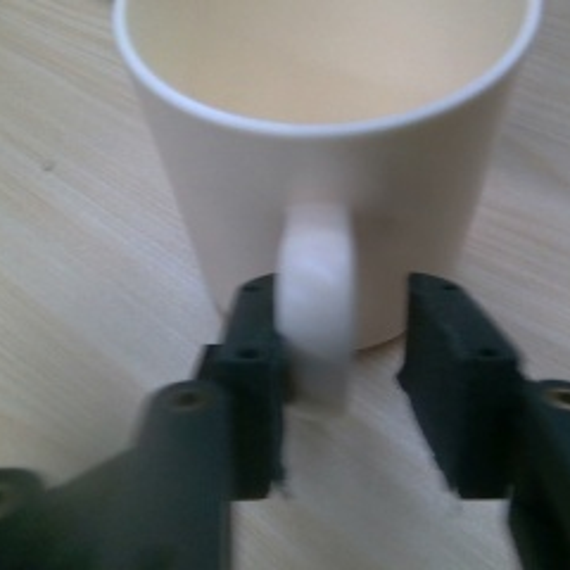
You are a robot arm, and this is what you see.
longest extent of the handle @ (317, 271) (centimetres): 4
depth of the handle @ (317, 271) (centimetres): 8
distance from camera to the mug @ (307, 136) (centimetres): 8
